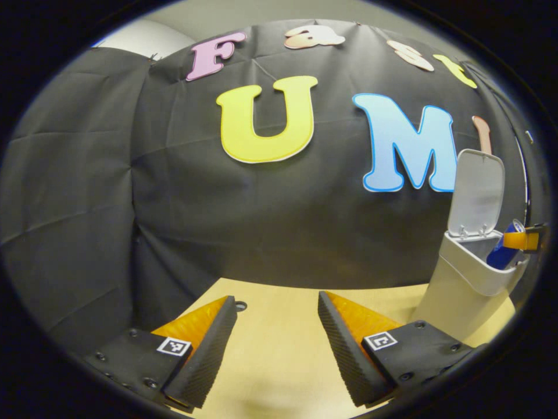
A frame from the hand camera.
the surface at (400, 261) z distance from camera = 18 inches
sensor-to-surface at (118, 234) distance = 24 inches
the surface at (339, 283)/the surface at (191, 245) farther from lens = the surface at (191, 245)
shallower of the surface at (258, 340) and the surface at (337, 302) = the surface at (337, 302)
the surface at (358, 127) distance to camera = 18 inches
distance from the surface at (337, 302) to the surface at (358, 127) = 20 inches
